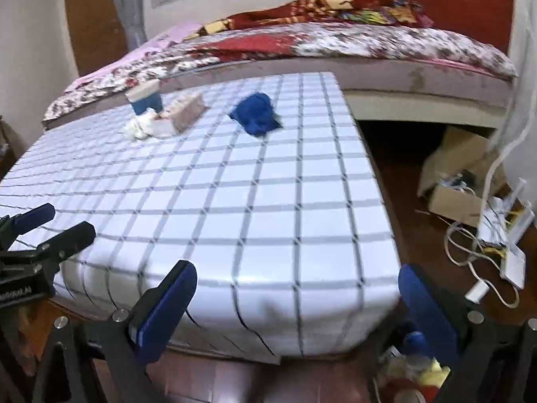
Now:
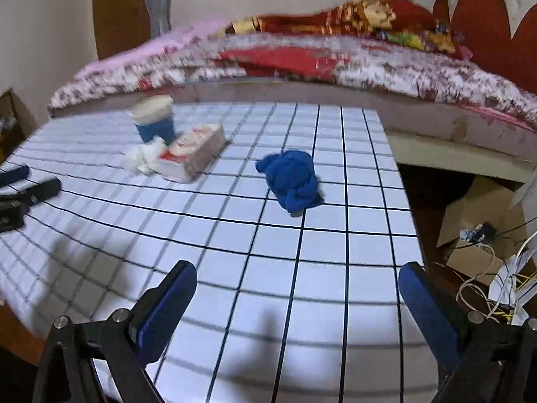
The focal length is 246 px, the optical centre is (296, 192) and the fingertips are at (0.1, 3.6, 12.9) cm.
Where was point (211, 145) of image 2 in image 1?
[193, 107]
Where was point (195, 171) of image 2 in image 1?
[181, 126]
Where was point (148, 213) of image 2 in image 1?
[145, 161]
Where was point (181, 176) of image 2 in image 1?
[170, 131]
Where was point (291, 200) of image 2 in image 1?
[253, 125]
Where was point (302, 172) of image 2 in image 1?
[260, 104]
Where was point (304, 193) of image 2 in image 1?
[263, 120]
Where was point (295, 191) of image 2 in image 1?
[256, 119]
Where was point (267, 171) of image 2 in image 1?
[235, 111]
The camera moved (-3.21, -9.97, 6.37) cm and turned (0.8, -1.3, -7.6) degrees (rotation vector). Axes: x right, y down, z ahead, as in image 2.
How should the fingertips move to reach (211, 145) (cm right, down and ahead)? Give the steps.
In image 1: (193, 107)
Lens distortion: too large to triangulate
Depth ≈ 33.5 cm
Right of the camera ≈ -12.3 cm
Down from the camera ≈ -6.9 cm
Offset = (right, down, depth) - fingertips = (-12.3, -6.9, 33.5) - (0.1, 3.6, 12.9) = (-12.4, -10.5, 20.6) cm
Is that point where the fingertips would close? no
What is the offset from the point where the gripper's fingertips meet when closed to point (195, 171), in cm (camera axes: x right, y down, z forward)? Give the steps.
In image 1: (181, 126)
Lens distortion: too large to triangulate
Depth ≈ 30.6 cm
Right of the camera ≈ -13.3 cm
Down from the camera ≈ -2.9 cm
Offset = (right, down, depth) - fingertips = (-13.3, -2.9, 30.6) - (0.1, 3.6, 12.9) = (-13.4, -6.5, 17.7) cm
Is that point where the fingertips would close? no
